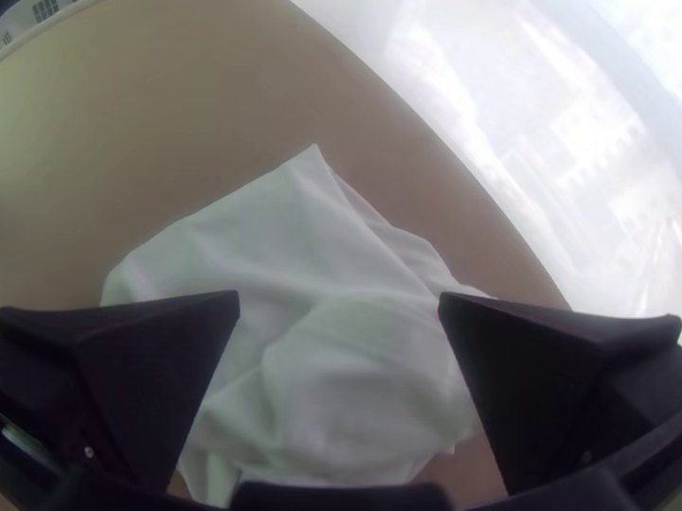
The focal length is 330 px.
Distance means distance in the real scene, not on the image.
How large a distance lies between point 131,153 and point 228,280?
0.626ft

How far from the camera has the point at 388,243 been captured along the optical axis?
0.852 feet

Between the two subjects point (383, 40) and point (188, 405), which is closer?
point (188, 405)

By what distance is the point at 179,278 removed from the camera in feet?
0.662

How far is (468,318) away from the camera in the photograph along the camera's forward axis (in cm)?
8.6

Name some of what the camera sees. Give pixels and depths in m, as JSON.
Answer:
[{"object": "shirt", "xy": [294, 245], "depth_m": 0.217}]

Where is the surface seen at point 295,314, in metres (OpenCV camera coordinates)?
(-0.027, 0.036, 0.191)

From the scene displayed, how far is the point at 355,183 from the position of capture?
0.987 feet

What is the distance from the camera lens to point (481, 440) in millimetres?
246

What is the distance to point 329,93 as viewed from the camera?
0.332 meters

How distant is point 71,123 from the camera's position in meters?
0.259

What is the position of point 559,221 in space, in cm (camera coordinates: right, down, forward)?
(38.2, -4.8, 47.6)

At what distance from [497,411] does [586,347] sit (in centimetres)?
3.6

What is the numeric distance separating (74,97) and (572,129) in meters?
0.695

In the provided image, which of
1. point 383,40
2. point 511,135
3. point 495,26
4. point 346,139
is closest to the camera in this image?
point 346,139

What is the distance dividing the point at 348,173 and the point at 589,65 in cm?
37.4

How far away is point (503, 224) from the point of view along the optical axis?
321 mm
